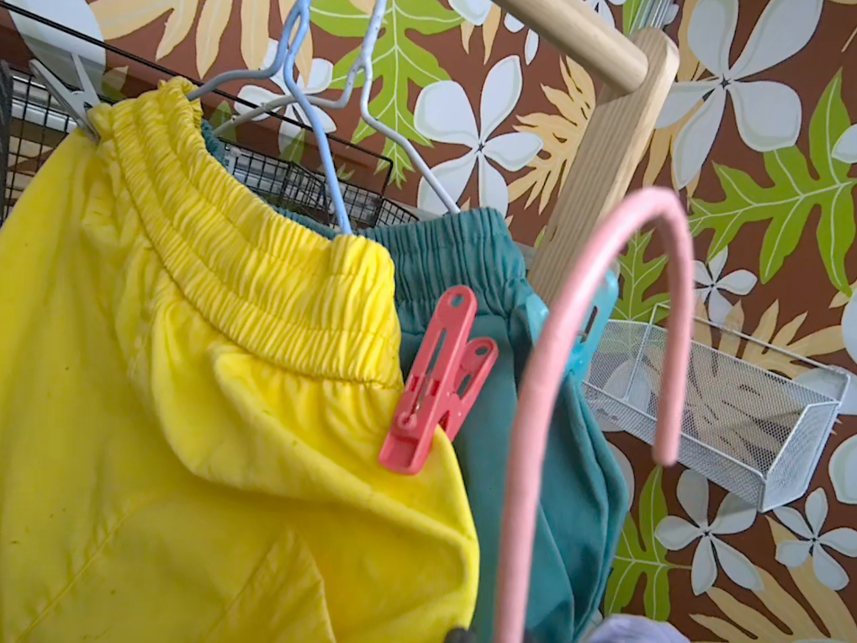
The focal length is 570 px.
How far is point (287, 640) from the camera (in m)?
0.153
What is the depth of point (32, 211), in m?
0.322
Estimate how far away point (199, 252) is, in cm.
23.2
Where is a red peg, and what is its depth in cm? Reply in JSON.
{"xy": [436, 380], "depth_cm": 16.6}
